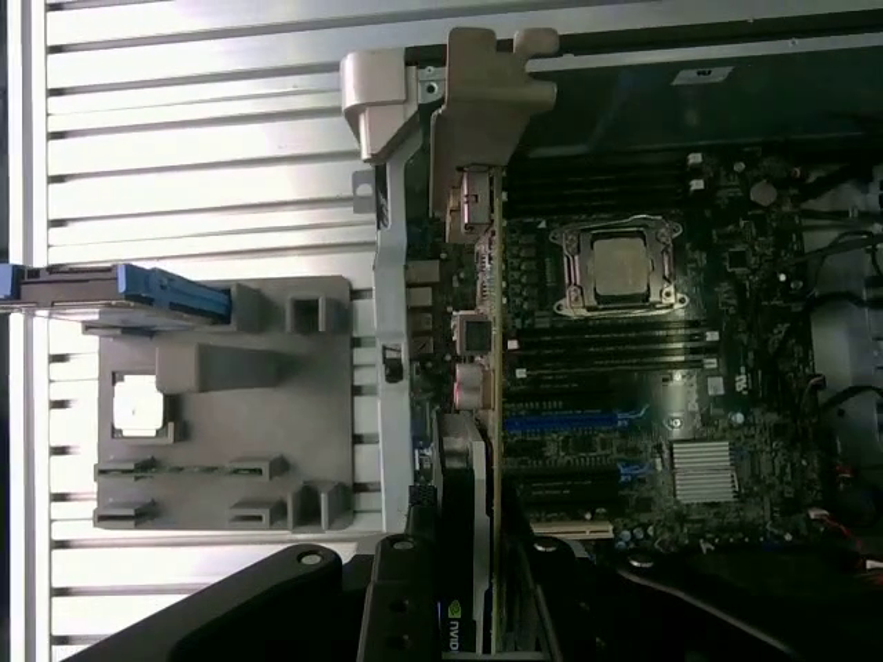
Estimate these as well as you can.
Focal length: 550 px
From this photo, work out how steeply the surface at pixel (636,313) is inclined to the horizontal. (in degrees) ~10°.
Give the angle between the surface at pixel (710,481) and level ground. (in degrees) ~2°.
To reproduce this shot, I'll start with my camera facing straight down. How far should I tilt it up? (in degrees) ~7°.
